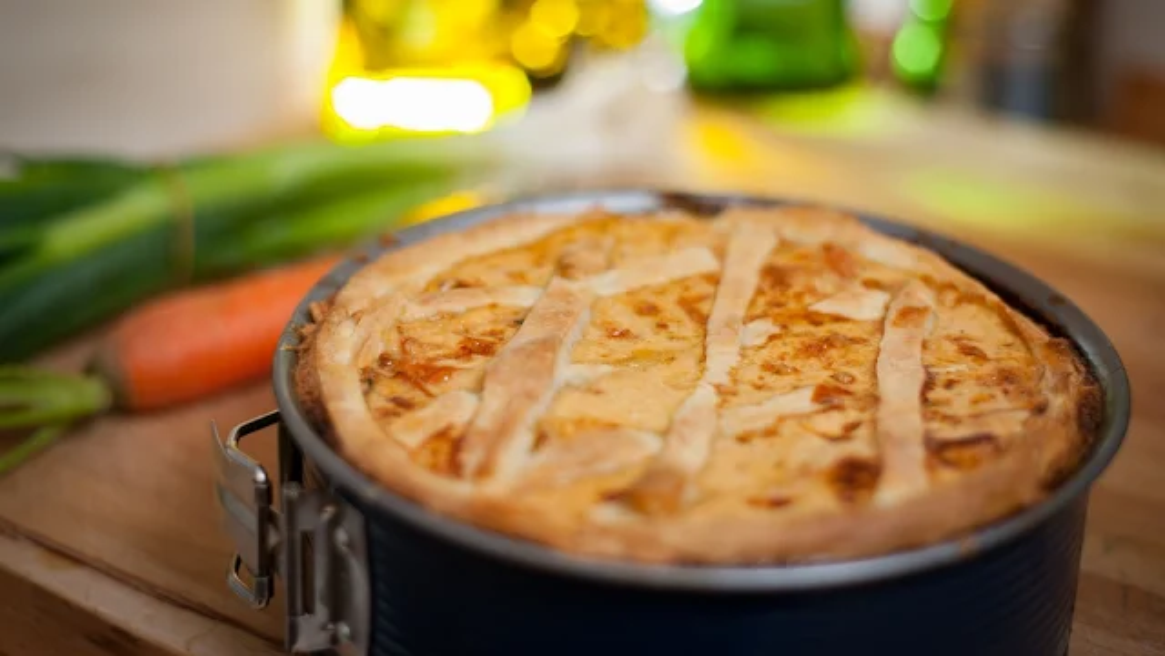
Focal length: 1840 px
i need the depth for the pie at column 696, row 383
No need to be exact.
=> It's about 46 cm away.
How far back from the lens is the orange carrot at column 202, row 338? No need to be exact.
=> Looks like 60 cm.
depth from camera for the pan rim
No need to be exact.
=> About 38 cm.
Which sits in front relative to the camera, point column 217, row 42 or point column 477, row 274?
=> Point column 477, row 274 is the nearer one.
How much depth separates point column 1069, row 321 from point column 28, row 90? No need to be exact.
=> Point column 28, row 90 is 24 cm farther back.
Please estimate how far the pie at column 696, row 383 lies from the pan rim at column 732, row 576. No need to be exact.
=> Around 9 cm, point to point.
I want to know how far point column 28, row 90 is from the orange carrot at column 202, row 338. No need to be exact.
=> approx 18 cm
